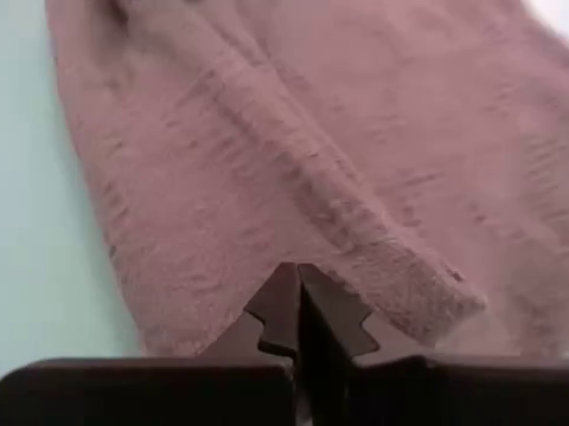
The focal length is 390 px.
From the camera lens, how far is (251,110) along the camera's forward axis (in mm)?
141

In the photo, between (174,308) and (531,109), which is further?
(531,109)

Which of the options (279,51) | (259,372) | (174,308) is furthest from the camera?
(279,51)

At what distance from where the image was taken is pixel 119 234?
131mm

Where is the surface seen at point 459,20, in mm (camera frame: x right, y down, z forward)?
(84, -93, 190)

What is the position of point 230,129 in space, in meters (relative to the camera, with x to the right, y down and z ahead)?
(-0.021, -0.032, 0.143)

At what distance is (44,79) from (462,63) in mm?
208

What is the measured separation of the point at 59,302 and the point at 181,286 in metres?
0.049

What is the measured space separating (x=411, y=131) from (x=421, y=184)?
2.4 cm

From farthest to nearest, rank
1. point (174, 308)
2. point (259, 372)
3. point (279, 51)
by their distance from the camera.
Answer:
point (279, 51), point (174, 308), point (259, 372)

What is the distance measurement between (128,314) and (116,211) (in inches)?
1.47

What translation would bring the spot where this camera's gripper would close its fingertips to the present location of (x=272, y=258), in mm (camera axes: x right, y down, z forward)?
(-7, -3, 19)

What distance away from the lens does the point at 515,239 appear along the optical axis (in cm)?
14.7

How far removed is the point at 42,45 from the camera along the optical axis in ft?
0.668

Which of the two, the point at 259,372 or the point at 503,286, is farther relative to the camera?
the point at 503,286

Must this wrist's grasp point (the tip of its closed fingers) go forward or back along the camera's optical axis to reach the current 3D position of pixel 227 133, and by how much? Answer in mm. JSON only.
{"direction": "forward", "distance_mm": 34}

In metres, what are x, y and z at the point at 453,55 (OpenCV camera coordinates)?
(0.078, -0.073, 0.182)

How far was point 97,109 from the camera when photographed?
0.488ft

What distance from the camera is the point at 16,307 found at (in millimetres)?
129

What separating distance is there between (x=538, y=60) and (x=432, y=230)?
10.7 cm

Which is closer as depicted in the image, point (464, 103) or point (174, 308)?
point (174, 308)

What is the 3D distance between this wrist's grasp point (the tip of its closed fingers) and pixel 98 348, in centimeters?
7.3

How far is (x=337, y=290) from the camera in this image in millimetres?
86

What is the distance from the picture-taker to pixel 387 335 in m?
0.066

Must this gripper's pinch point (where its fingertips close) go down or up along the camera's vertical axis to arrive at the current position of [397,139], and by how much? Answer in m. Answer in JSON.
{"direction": "up", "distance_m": 0.049}

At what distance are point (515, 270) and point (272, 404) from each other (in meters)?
0.138

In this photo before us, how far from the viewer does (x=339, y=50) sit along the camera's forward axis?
17.5 cm
